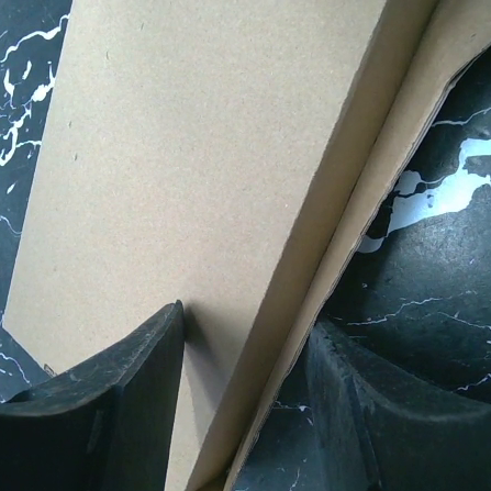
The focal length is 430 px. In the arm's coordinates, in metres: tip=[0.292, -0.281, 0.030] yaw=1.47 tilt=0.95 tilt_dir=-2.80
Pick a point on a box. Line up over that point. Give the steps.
Box: at (214, 131)
Going straight down, the gripper lands at: (243, 321)
Gap right in the picture: about -0.002 m
Gap up in the picture: about 0.062 m
Picture right, in the arm's axes = (cos(yaw), sin(yaw)) = (cos(1.47), sin(1.47)) = (0.101, 0.995)
Picture up, in the arm's axes = (-sin(yaw), cos(yaw)) = (-0.995, 0.101)
Move = gap right * picture right + gap up * picture up = -0.002 * (0.101, 0.995) + 0.062 * (-0.995, 0.101) = (-0.062, 0.004) m
New position = tip + move = (0.292, -0.281) + (-0.062, 0.004) = (0.230, -0.277) m
Distance to move = sqrt((-0.062)^2 + 0.004^2) = 0.062 m
Lined up already (within 0.02 m)? 0.062 >= 0.02, so no
